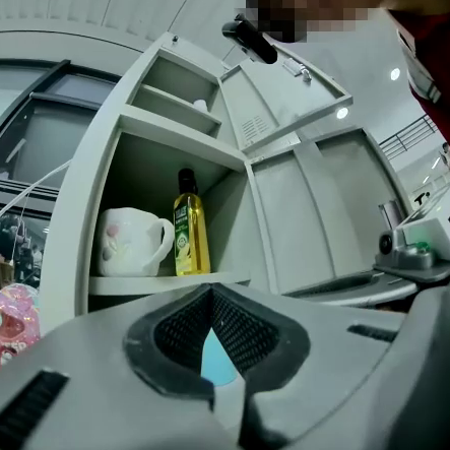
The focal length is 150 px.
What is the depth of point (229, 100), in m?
0.429
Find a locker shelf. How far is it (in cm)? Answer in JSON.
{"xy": [149, 282], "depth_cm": 17.9}
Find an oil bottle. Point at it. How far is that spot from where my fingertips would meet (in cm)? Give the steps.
Where the fingertips would meet: at (216, 280), depth ≈ 11.0 cm
Oil bottle: at (191, 231), depth ≈ 24.9 cm
Forward = object depth - fingertip depth = 24.9 - 11.0 = 13.9 cm
Right of the fingertips ≈ -3.1 cm
Down from the fingertips ≈ -1.8 cm
Straight-line distance = √(forward² + right² + down²) = √(13.9² + (-3.1)² + (-1.8)²) = 14.4 cm
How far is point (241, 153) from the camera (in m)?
0.310
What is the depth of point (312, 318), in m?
0.049
